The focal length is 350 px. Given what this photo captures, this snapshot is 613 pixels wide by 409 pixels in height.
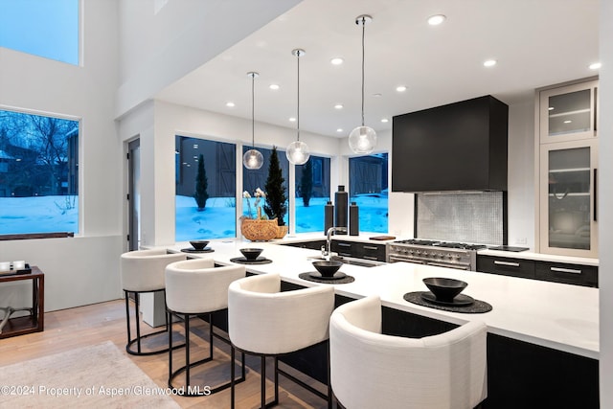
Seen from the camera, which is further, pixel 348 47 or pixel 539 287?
pixel 348 47

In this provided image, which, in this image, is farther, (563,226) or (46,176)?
(46,176)

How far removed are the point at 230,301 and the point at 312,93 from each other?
8.22 ft

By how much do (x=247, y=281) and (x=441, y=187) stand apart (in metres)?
2.74

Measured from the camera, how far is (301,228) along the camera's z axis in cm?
588

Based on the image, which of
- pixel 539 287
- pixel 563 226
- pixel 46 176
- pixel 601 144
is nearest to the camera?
pixel 601 144

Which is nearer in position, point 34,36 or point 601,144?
point 601,144

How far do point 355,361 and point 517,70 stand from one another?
291 cm

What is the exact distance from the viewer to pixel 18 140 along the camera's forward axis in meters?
4.36

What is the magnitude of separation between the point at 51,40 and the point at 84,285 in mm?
3274

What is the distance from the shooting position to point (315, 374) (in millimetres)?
2584

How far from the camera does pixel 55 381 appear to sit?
267 cm

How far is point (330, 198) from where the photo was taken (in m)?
6.32

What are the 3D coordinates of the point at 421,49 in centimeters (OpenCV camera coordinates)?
(85, -115, 258)

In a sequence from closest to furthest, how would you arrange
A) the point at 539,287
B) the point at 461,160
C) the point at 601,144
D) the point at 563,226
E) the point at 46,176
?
the point at 601,144, the point at 539,287, the point at 563,226, the point at 461,160, the point at 46,176

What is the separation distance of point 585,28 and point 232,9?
95.3 inches

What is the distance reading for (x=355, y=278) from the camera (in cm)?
222

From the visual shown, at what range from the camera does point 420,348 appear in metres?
1.10

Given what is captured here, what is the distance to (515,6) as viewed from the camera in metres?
2.00

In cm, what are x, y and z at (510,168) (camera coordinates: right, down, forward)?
(230, -41, 394)

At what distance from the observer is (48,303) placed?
4.41m

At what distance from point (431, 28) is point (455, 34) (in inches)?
7.9

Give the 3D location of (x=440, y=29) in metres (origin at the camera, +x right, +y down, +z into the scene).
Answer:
(0.87, -1.14, 2.27)
